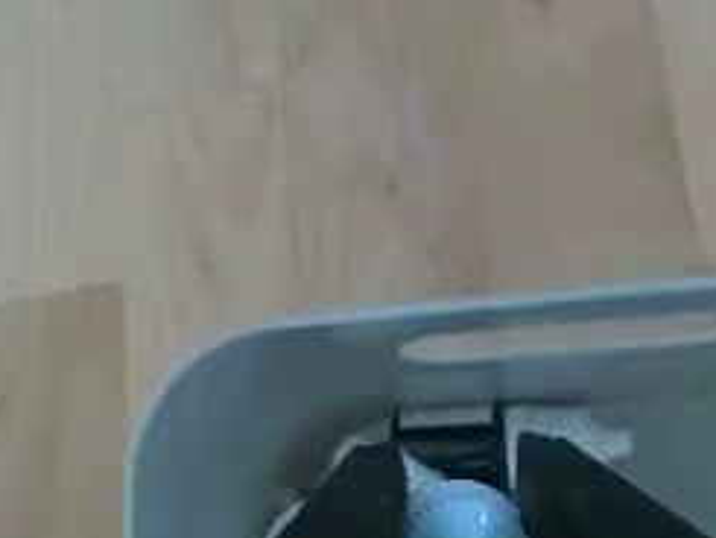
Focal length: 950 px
Tell me the distance from the viewpoint to the spot at pixel (x=27, y=378). Answer in cm. Round it.
=> 26
40 cm: is the spot at pixel (x=550, y=217) farther than that from the camera? (Y/N)
=> N
Can you tell how far the spot at pixel (x=688, y=209) is from the camera (cm)? Round it.
=> 23
